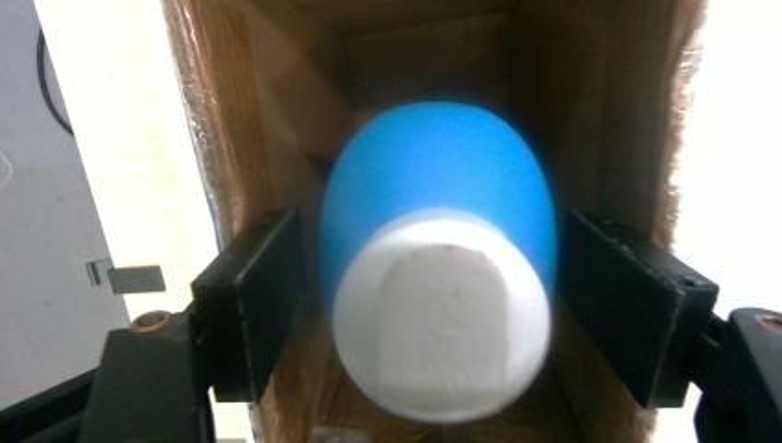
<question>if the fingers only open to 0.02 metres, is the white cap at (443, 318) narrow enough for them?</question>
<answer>nope</answer>
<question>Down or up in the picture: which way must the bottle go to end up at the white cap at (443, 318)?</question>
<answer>down</answer>
